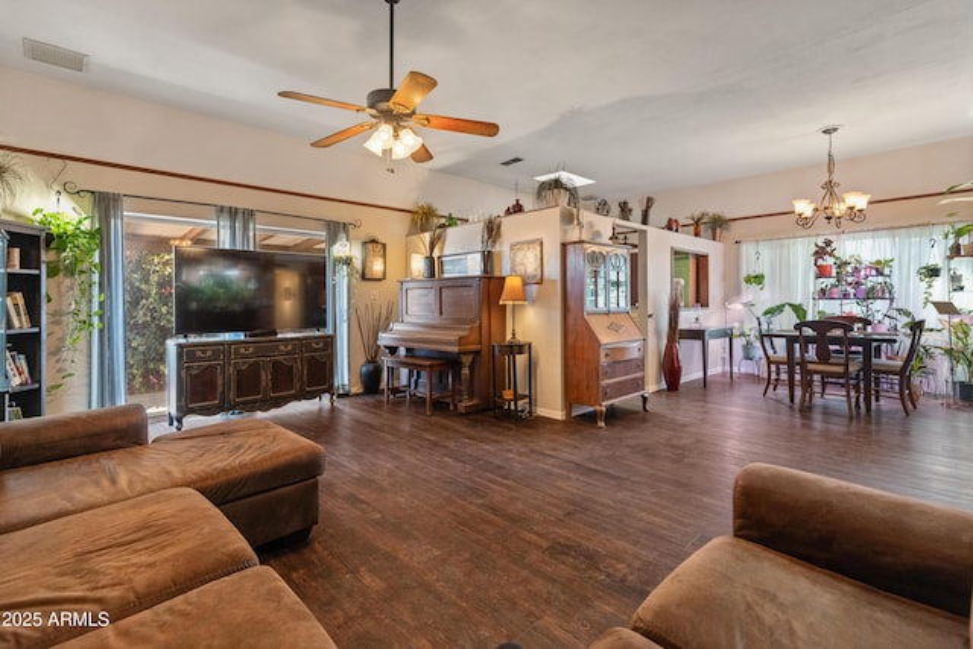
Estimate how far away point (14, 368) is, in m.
3.561
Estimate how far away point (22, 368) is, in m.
3.668
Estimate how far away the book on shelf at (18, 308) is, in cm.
363.9
